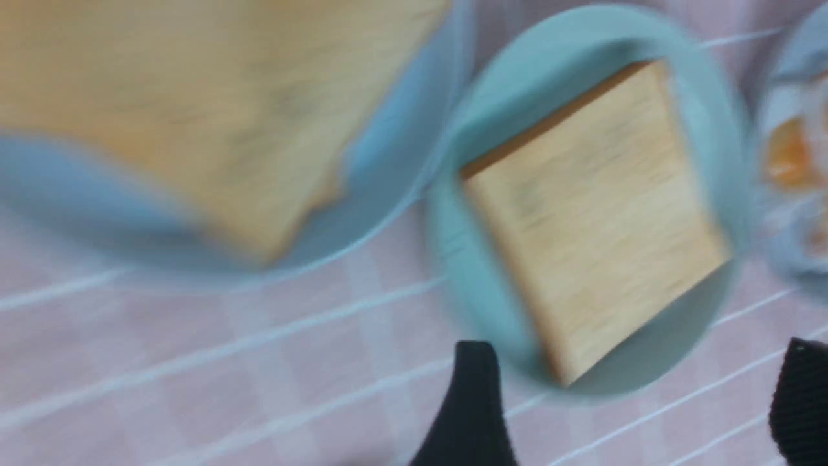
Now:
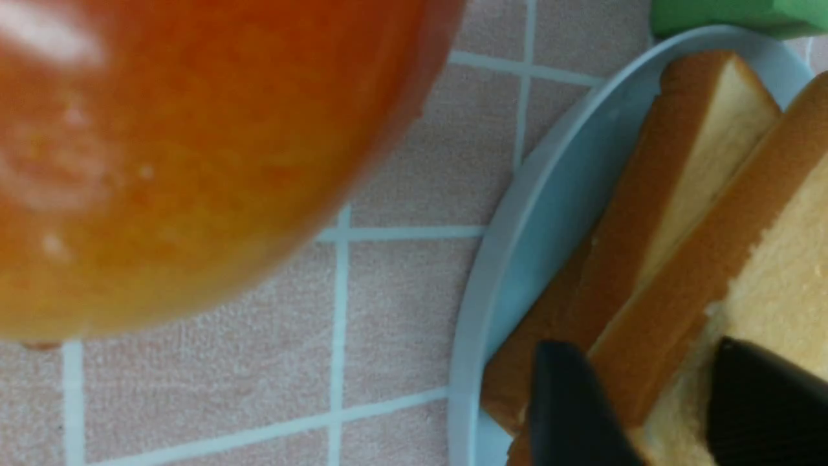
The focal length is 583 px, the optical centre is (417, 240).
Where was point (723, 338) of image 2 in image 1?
moved
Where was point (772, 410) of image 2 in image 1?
on the gripper
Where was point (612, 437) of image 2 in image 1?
on the gripper
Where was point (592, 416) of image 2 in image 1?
on the gripper
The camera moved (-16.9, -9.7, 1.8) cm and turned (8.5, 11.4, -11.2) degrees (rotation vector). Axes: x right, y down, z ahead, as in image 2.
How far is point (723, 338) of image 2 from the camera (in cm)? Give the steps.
In image 1: it moved, so can't triangulate
Depth ≈ 11.3 cm
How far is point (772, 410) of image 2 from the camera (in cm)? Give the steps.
In image 1: it moves with the camera, so can't triangulate
Depth ≈ 9.6 cm
